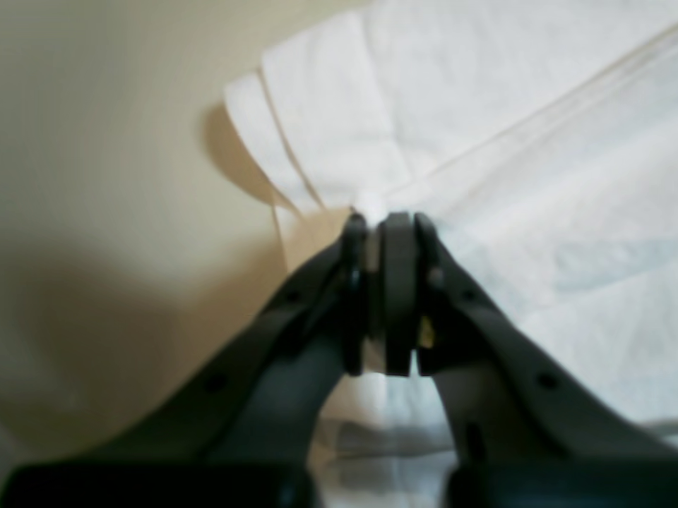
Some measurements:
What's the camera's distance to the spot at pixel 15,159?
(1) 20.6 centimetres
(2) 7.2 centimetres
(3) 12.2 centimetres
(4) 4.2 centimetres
1
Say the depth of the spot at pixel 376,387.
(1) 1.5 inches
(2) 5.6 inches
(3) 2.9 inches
2
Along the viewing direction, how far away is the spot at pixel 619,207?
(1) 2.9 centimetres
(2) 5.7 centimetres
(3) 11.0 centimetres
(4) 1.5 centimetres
3
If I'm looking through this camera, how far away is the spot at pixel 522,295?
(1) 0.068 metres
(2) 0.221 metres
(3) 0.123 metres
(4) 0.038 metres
3
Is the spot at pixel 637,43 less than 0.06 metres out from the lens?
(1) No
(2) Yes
1
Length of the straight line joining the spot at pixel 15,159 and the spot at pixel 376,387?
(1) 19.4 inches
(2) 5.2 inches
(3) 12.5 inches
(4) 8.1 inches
4
